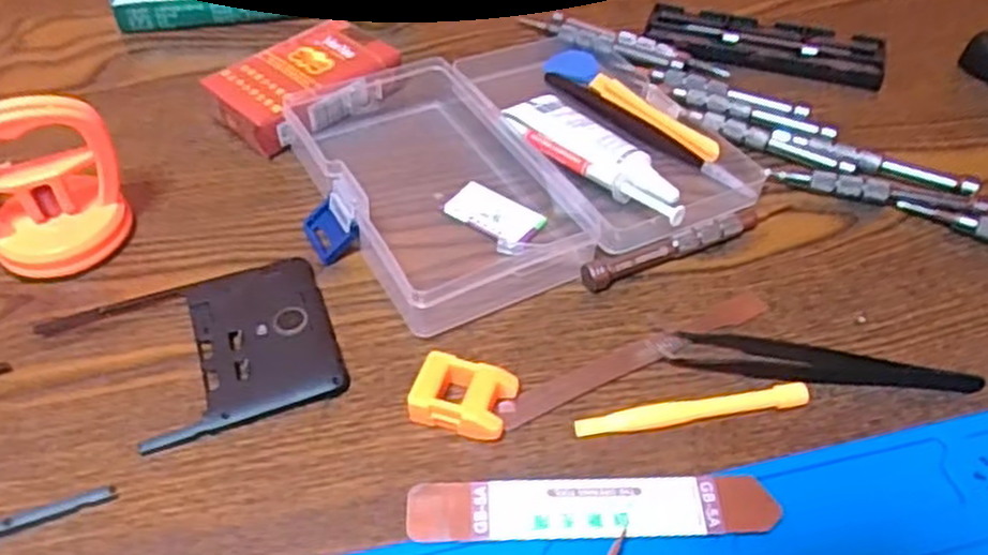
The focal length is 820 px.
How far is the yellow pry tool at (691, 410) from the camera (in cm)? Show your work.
Edge pixels: (573, 430), (810, 392)
Real size parallel to the image plane ≈ 8.5 cm
Size in the image = √((810 - 573)² + (430 - 392)²) = 240 px
Depth = focal length × real size / size in the image = 820 × 8.5 / 240 = 29.0 cm
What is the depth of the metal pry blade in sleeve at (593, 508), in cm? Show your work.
Edge pixels: (406, 513), (777, 503)
Real size parallel to the image plane ≈ 11.9 cm
Size in the image = √((777 - 406)² + (513 - 503)²) = 371 px
Depth = focal length × real size / size in the image = 820 × 11.9 / 371 = 26.3 cm
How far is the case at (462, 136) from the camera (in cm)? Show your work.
Edge pixels: (384, 291), (743, 154)
Real size parallel to the image plane ≈ 17.8 cm
Size in the image = √((743 - 384)² + (291 - 154)²) = 384 px
Depth = focal length × real size / size in the image = 820 × 17.8 / 384 = 38.0 cm
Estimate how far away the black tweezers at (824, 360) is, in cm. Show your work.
Edge pixels: (670, 347), (978, 391)
Real size parallel to the image plane ≈ 11.6 cm
Size in the image = √((978 - 670)² + (391 - 347)²) = 311 px
Depth = focal length × real size / size in the image = 820 × 11.6 / 311 = 30.6 cm
